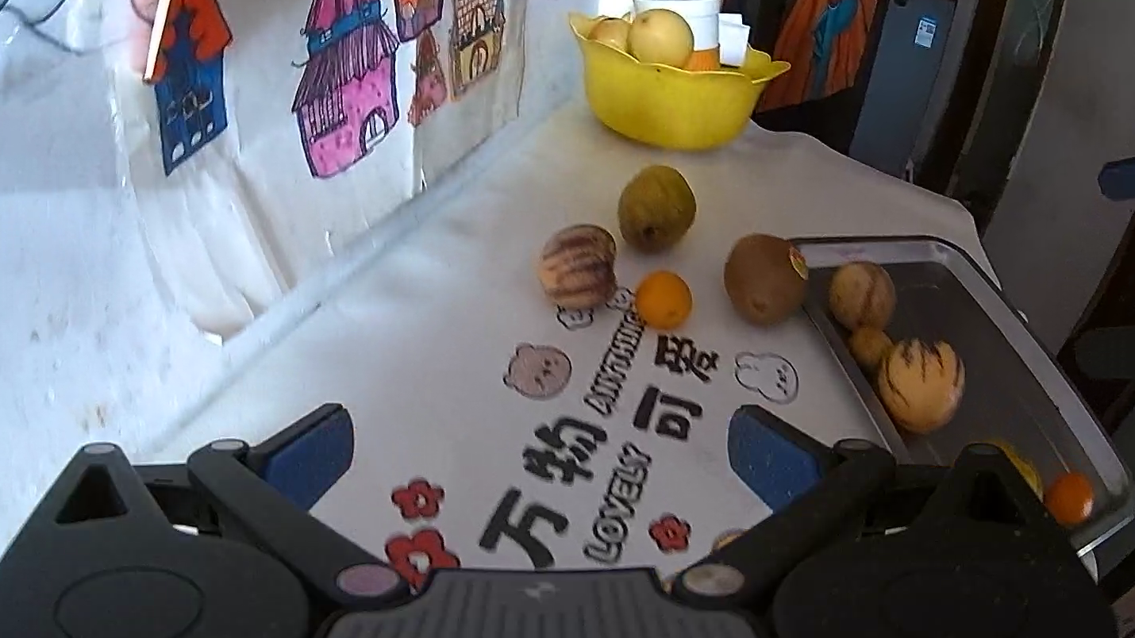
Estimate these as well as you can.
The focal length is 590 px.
To push the brown kiwi off the nearer of the photo's left and right edges, which side of it do I poke, left or right? Format: JSON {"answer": "left"}
Packing a shelf left to right in the order shown in the photo, does the striped pepino melon at (577, 267) go in before or after the brown kiwi? Format: JSON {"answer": "before"}
Turn this picture through a half turn: is the metal tray at (1012, 320) then on the right or left of it? Format: JSON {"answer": "left"}
To correct an aim that landed on the striped yellow melon at (921, 384) when the green pear-like fruit at (656, 207) was the target, which way in the image should it move, left or right? Format: JSON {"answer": "left"}
